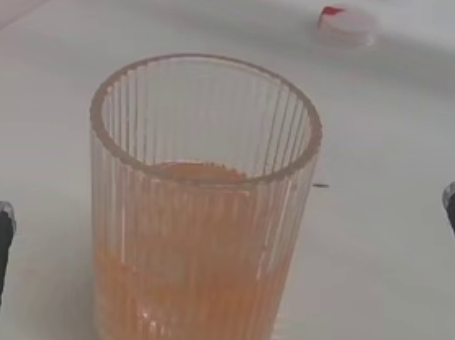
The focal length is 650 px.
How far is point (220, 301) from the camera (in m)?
0.197
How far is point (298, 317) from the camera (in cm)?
24.9
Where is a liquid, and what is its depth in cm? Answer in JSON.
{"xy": [189, 295], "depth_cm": 19.5}
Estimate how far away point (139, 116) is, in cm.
21.5
